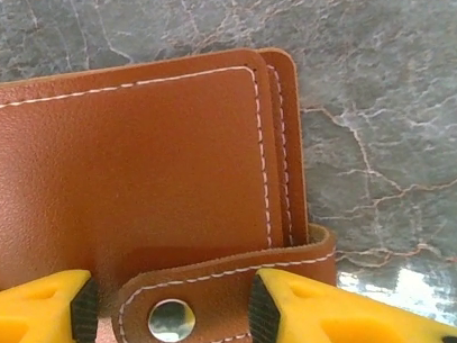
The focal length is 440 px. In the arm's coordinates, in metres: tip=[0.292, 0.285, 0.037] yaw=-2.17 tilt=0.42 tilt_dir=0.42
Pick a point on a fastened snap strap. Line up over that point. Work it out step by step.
Fastened snap strap: at (173, 321)
Spot straight below the gripper: (173, 288)
Error right in the picture ~ 0.002 m
Error up in the picture ~ -0.005 m
Picture right, in the arm's axes = (cos(yaw), sin(yaw)) = (cos(-2.17), sin(-2.17)) = (-0.564, -0.826)
Picture up, in the arm's axes = (-sin(yaw), cos(yaw)) = (0.826, -0.564)
Move = error right * picture right + error up * picture up = 0.002 * (-0.564, -0.826) + (-0.005) * (0.826, -0.564) = (-0.005, 0.001) m
Target = tip + move = (0.292, 0.285) + (-0.005, 0.001) = (0.287, 0.286) m
Distance to move = sqrt((-0.005)**2 + 0.001**2) = 0.005 m
Lined up before moving (within 0.02 m)? 0.005 < 0.02, so yes
